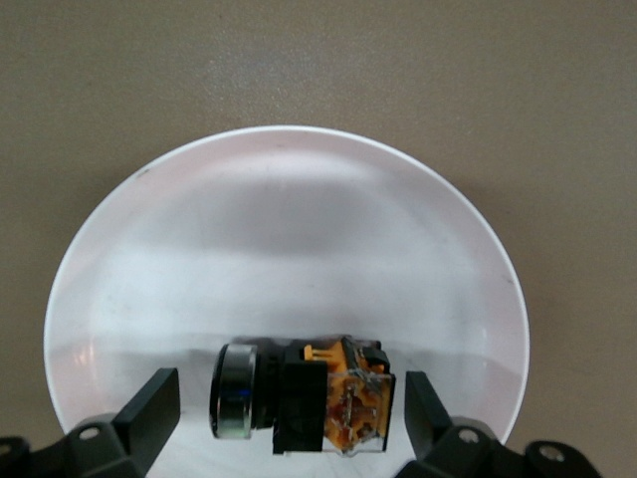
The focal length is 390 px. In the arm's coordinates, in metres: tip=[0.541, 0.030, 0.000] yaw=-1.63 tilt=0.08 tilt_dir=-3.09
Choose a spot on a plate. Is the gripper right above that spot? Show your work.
Plate: pixel (269, 231)
Going straight down, the gripper lands at: (295, 380)
Error right in the image ≈ -0.009 m
Error up in the image ≈ 0.065 m
Image right, in the arm's axes = (cos(yaw), sin(yaw)) = (cos(-1.63), sin(-1.63)) = (-0.059, -0.998)
Image up, in the arm's axes = (-sin(yaw), cos(yaw)) = (0.998, -0.059)
Move = error right * image right + error up * image up = -0.009 * (-0.059, -0.998) + 0.065 * (0.998, -0.059) = (0.065, 0.005) m
Goal = tip + move = (0.541, 0.030) + (0.065, 0.005) = (0.606, 0.035) m
Distance to move = sqrt(0.065^2 + 0.005^2) = 0.065 m
Lined up (within 0.02 m)? 0.065 >= 0.02, so no
